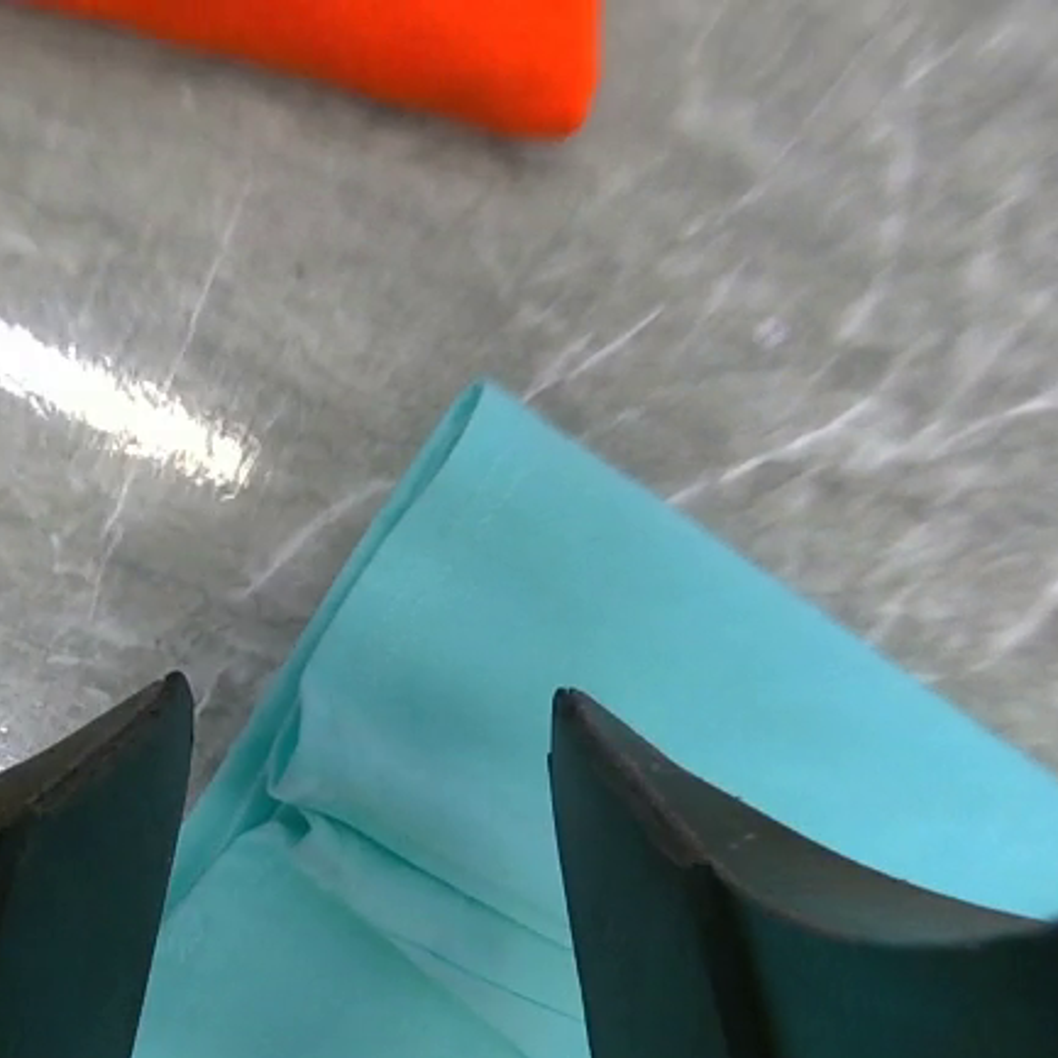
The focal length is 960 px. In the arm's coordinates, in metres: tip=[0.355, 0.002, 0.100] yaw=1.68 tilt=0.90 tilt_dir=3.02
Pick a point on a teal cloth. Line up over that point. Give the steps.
Teal cloth: pixel (365, 1003)
Spot straight below the gripper: (289, 659)
Offset right in the picture ≈ 0.019 m
Offset up in the picture ≈ -0.089 m
Picture right, in the arm's axes = (cos(yaw), sin(yaw)) = (cos(1.68), sin(1.68)) = (-0.109, 0.994)
Picture up, in the arm's axes = (-sin(yaw), cos(yaw)) = (-0.994, -0.109)
Move = offset right · picture right + offset up · picture up = 0.019 · (-0.109, 0.994) + (-0.089) · (-0.994, -0.109) = (0.086, 0.029) m
New position = tip + move = (0.355, 0.002) + (0.086, 0.029) = (0.441, 0.031) m
Length of the move = √(0.086² + 0.029²) = 0.091 m
Already lined up (within 0.02 m)? 0.091 ≥ 0.02, so no
